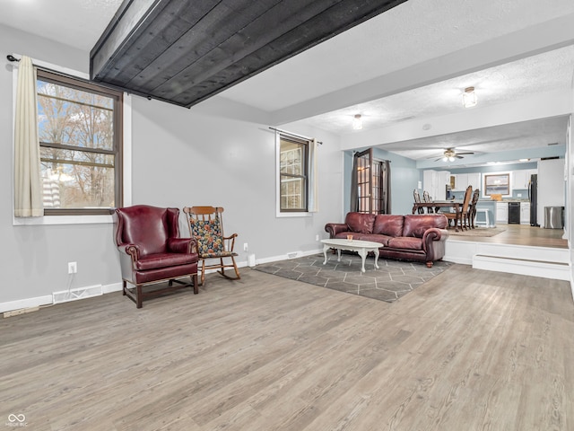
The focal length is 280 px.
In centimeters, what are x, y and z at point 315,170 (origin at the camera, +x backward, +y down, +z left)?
(-566, -91, -57)

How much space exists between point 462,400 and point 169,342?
1.86 meters

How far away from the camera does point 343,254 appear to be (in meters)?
5.89

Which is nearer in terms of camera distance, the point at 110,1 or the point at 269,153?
the point at 110,1

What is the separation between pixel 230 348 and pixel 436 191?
33.2ft

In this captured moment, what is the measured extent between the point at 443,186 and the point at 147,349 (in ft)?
36.4

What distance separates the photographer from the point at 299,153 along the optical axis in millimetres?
5891

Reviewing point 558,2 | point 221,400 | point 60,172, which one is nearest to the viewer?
point 221,400

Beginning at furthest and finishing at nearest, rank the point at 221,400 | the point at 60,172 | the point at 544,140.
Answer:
the point at 544,140 → the point at 60,172 → the point at 221,400

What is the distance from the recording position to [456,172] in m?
11.5

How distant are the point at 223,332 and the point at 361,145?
527cm

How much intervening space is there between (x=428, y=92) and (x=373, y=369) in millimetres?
4125

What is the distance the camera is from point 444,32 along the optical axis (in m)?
2.76

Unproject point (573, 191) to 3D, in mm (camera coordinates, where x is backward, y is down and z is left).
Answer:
(-3246, -274, -3300)

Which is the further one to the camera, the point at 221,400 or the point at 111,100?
the point at 111,100

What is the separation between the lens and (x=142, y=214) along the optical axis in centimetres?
333

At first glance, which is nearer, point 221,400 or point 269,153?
point 221,400

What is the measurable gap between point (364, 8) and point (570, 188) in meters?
3.57

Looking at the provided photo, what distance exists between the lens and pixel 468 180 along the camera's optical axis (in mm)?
11250

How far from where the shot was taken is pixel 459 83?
3.96 meters

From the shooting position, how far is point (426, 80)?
3262 millimetres

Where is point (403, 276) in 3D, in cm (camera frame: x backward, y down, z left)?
(-397, 85, -164)

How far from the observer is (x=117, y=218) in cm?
318
